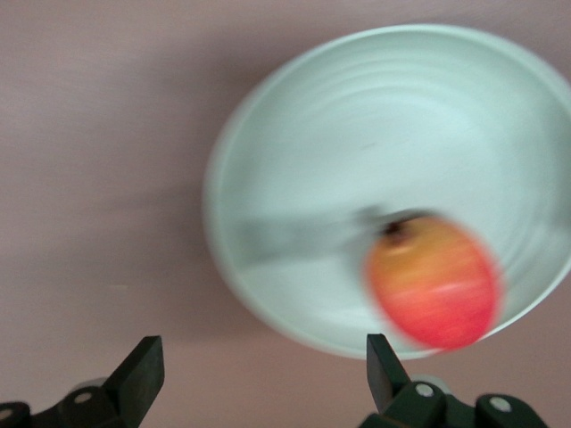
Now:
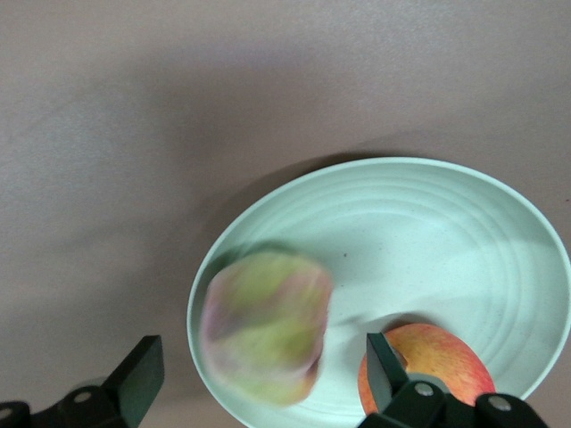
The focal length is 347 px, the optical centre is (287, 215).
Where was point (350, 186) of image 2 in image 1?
[373, 65]
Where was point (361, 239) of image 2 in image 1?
[380, 126]
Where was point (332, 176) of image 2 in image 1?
[356, 47]
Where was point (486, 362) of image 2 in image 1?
[492, 268]
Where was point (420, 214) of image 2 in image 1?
[440, 102]
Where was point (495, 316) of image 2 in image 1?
[506, 220]
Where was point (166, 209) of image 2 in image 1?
[198, 85]
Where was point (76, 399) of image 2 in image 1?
on the gripper
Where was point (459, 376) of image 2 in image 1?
[461, 257]
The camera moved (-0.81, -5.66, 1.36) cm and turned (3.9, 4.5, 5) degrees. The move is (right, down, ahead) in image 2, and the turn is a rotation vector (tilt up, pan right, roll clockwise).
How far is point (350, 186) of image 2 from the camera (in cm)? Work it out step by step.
Same point in image 1: (373, 65)
Lens distortion: small
With the camera's turn undone = (373, 65) rotated by (-3.9, -4.5, -5) degrees = (331, 89)
Parallax in y = 89 - 186 = -97 px
Pixels from centre = 89 - 215 = -126 px
Depth = (focal length * move down - pixels from centre * move ahead) / parallax = (347 * (-5.66) - (-126) * 1.36) / (-97) = (-1964.02 - (-171.36)) / (-97) = -1792.66 / (-97) = 18.5 cm
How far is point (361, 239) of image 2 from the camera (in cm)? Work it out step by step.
Same point in image 1: (380, 126)
Lens distortion: small
With the camera's turn undone = (380, 126) rotated by (-3.9, -4.5, -5) degrees = (343, 146)
Parallax in y = 146 - 239 = -93 px
Pixels from centre = 146 - 215 = -69 px
Depth = (focal length * move down - pixels from centre * move ahead) / parallax = (347 * (-5.66) - (-69) * 1.36) / (-93) = (-1964.02 - (-93.84)) / (-93) = -1870.18 / (-93) = 20.1 cm
